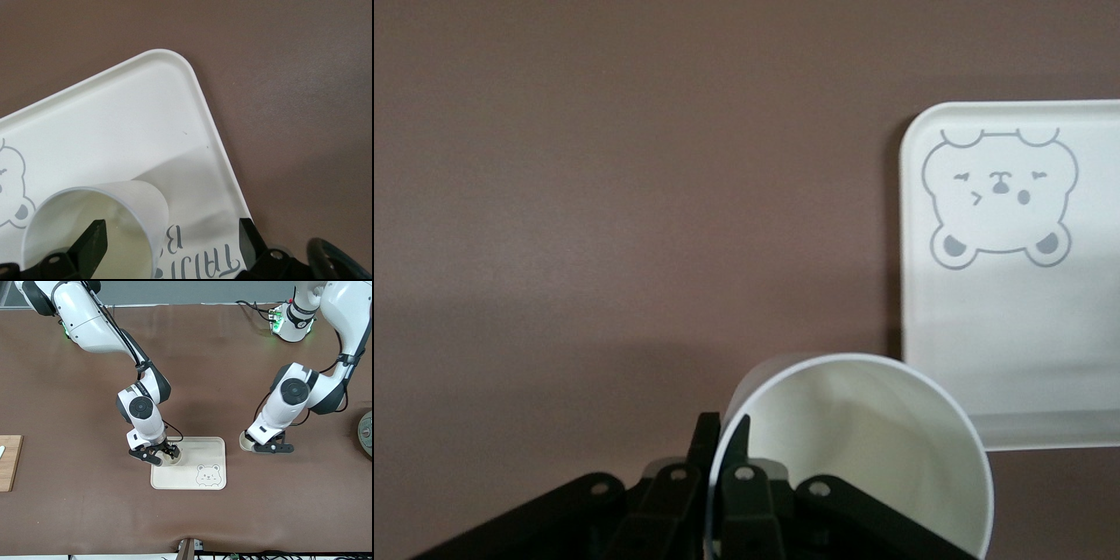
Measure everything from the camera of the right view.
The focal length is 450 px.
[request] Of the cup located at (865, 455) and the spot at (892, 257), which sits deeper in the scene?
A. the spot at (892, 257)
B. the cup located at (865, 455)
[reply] A.
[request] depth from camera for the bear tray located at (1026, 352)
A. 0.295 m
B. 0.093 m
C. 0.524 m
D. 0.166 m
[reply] A.
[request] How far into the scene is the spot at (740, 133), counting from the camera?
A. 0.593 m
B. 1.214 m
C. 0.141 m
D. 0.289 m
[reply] D.
